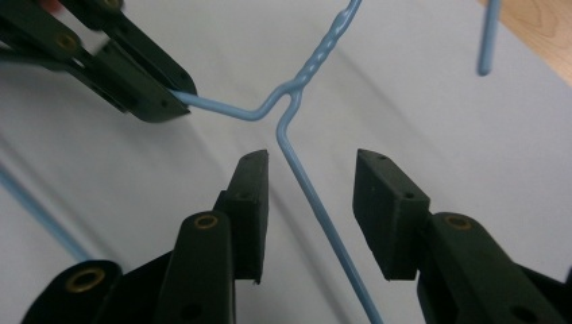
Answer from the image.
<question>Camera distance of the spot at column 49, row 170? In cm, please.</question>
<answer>Roughly 15.7 cm from the viewpoint.</answer>
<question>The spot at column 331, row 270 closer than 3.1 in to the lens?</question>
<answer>No.</answer>
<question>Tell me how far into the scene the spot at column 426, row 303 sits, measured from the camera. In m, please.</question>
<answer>Looks like 0.067 m.</answer>
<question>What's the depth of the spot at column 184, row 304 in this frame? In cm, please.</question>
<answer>Looks like 4.7 cm.</answer>
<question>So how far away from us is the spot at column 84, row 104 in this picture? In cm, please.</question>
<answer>16.9 cm from the camera.</answer>
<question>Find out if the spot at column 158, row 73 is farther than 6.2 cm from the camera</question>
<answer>Yes.</answer>
